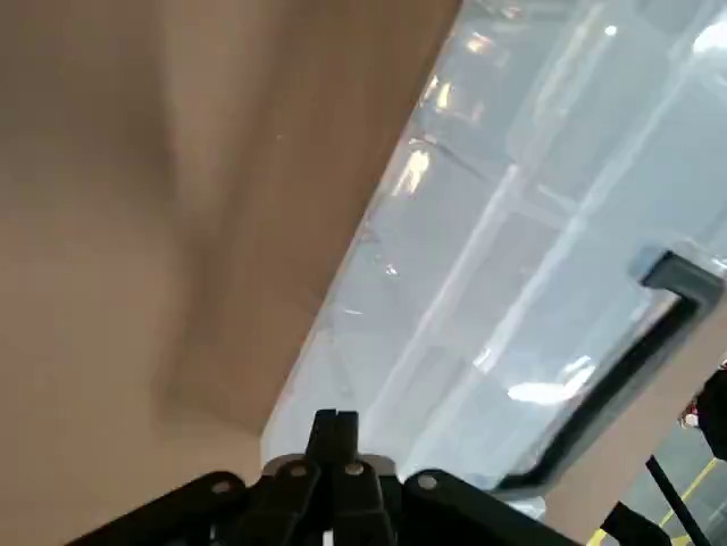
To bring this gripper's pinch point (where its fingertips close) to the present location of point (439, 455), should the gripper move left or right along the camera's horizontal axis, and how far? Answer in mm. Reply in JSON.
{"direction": "right", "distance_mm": 39}

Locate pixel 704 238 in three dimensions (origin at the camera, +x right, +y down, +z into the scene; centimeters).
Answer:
(11.9, -1.3, 15.3)

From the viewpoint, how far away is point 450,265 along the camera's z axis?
6.30 inches

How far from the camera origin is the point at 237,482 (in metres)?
0.105

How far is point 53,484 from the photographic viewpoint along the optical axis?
27.7 centimetres

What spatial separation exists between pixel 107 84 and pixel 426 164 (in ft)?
0.443

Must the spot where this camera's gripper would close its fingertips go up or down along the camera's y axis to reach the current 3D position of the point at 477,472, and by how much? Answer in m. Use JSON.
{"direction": "down", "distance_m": 0.033}

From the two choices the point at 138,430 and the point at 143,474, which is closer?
the point at 138,430

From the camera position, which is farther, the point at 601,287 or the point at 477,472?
the point at 477,472

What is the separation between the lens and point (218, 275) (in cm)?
23.1

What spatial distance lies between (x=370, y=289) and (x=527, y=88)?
11.1 cm

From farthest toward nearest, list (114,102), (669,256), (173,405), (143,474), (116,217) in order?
(143,474) > (173,405) > (116,217) > (114,102) > (669,256)

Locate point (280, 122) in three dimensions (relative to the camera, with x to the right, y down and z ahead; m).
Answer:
(-0.039, -0.069, 0.199)

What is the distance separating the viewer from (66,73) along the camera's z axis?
0.168m

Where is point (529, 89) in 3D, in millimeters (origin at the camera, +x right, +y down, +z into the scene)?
(55, -62, 146)

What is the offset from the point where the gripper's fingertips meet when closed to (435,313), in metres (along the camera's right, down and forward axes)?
(0.034, -0.041, 0.006)

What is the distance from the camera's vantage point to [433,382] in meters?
0.168

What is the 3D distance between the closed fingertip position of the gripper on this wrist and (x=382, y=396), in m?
0.027

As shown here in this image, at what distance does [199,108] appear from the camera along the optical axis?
18.7 cm

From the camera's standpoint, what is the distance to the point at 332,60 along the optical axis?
0.191 m

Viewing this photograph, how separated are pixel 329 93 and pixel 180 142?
70 millimetres

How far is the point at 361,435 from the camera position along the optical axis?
18.1cm

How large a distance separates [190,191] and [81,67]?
0.062 m

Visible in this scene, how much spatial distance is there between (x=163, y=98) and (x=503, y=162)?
0.140 meters

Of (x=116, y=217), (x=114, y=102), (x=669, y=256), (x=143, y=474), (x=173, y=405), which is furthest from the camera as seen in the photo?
(x=143, y=474)

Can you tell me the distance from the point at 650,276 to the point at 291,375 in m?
0.205

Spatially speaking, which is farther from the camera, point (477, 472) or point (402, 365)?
point (477, 472)
